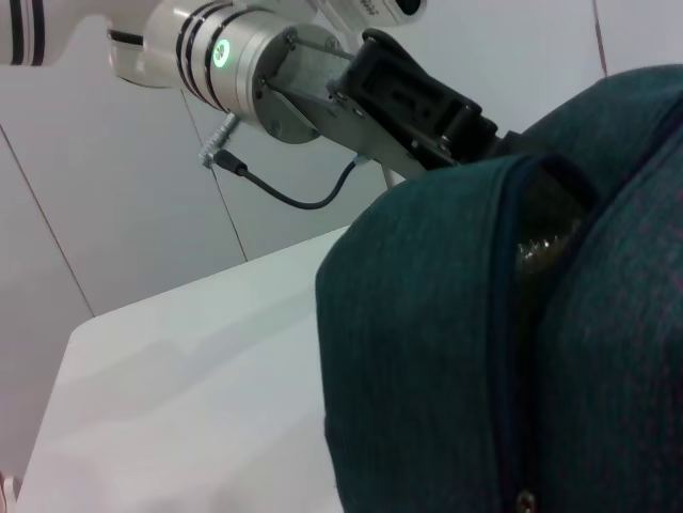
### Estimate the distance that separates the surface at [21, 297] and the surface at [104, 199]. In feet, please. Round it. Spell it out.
one foot

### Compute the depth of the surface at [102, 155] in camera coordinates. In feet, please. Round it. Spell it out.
four feet

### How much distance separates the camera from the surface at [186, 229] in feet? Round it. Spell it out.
four feet

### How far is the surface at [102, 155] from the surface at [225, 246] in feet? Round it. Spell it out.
one foot

